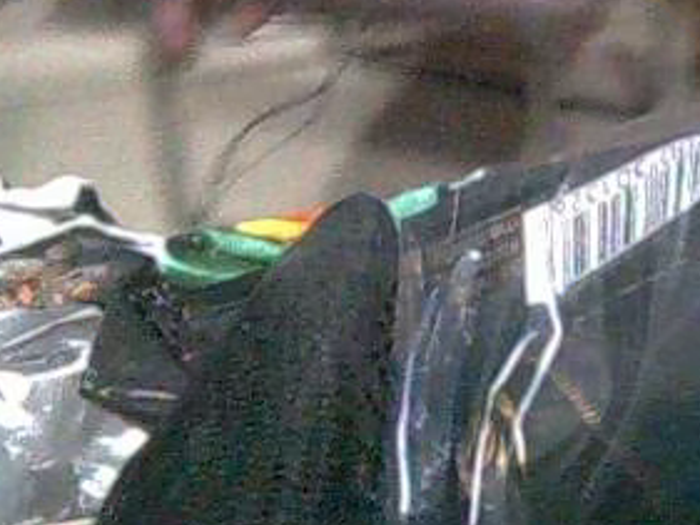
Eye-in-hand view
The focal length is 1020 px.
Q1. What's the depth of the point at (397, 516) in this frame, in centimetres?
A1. 8.2 centimetres

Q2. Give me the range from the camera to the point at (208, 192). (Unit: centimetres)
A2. 124.0 centimetres

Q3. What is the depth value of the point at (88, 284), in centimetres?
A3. 11.8 centimetres

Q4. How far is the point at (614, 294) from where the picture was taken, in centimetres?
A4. 8.1 centimetres

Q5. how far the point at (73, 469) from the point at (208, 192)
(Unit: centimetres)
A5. 114.2 centimetres

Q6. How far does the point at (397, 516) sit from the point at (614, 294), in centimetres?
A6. 2.4 centimetres

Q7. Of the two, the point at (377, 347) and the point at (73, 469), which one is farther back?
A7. the point at (73, 469)

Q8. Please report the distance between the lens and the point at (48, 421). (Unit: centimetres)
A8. 11.3 centimetres

